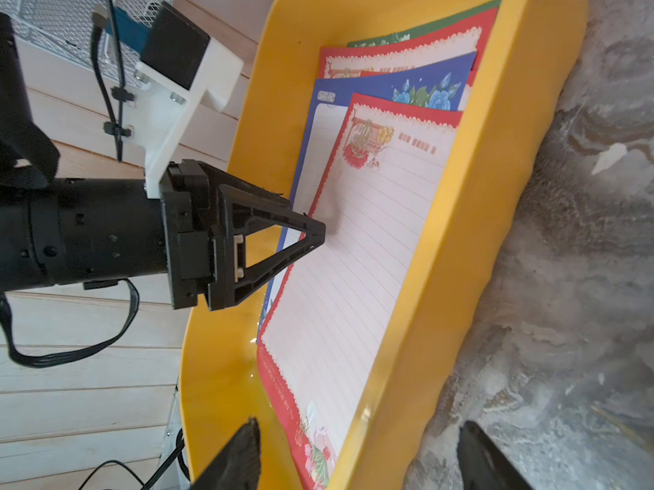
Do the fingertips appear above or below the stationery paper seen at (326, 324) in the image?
below

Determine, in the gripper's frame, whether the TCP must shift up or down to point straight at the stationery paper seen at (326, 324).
down

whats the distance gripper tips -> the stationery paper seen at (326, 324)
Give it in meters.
about 0.150 m

